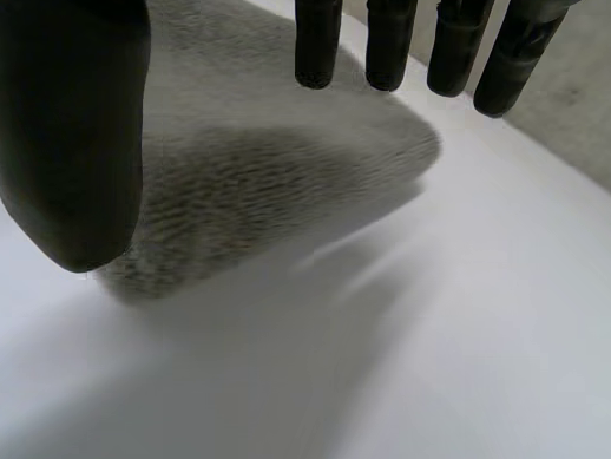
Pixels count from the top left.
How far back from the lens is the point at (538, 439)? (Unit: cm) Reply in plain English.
From the lens, the point at (538, 439) is about 21.2 centimetres away.
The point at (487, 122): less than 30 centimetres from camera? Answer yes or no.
no
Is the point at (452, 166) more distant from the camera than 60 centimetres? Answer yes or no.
no
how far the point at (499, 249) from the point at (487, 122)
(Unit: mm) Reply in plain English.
Straight-line distance, the point at (499, 249) to the point at (487, 122): 323 millimetres.
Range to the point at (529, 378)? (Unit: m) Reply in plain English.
The depth of the point at (529, 378) is 0.238 metres.
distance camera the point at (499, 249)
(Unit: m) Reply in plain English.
The point at (499, 249) sits 0.323 metres from the camera.
